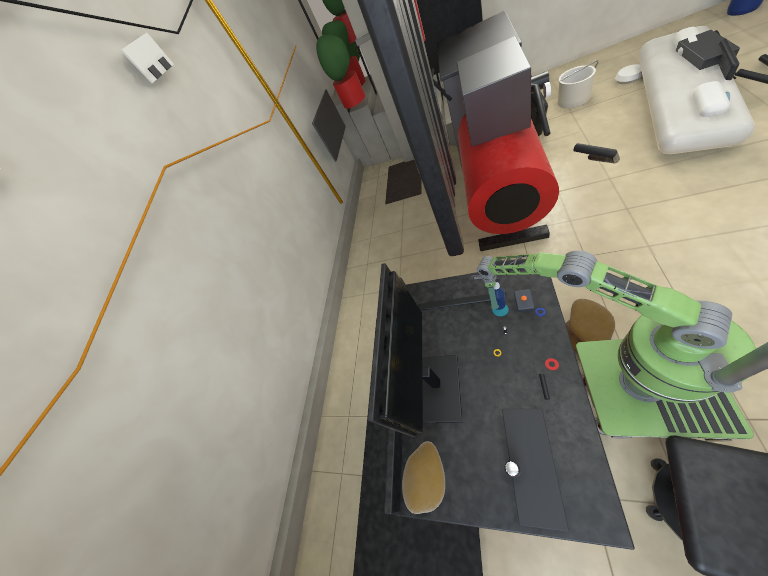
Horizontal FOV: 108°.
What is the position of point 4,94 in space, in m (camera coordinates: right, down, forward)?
(-1.681, -0.857, 1.243)

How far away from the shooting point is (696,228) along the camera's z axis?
230.3cm

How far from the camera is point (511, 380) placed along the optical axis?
4.835ft

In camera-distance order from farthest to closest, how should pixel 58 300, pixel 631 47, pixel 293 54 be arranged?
pixel 631 47
pixel 293 54
pixel 58 300

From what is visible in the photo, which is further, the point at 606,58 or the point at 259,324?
the point at 606,58

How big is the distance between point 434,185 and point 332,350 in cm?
216.5

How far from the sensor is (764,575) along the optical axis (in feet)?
3.501

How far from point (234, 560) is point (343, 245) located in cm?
305.8

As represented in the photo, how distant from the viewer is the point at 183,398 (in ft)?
5.627

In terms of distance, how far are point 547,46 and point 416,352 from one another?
5.171 m

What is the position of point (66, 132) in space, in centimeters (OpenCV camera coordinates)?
(-160.0, -78.4, 141.4)

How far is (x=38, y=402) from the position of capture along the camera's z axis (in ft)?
3.908

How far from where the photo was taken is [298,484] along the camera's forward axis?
7.670 feet

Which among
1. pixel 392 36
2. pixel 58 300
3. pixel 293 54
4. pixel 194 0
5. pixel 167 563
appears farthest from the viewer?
pixel 293 54

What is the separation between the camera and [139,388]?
152.1 centimetres

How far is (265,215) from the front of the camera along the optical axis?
8.579ft

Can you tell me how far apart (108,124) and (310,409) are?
8.115ft

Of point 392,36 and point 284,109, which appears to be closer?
point 392,36

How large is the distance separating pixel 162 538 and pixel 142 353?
99.5 cm

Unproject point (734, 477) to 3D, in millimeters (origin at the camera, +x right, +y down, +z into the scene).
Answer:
(1518, 821, 1215)

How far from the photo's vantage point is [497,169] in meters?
2.218

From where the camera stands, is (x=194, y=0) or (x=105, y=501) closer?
(x=105, y=501)

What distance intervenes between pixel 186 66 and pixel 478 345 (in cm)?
288.4
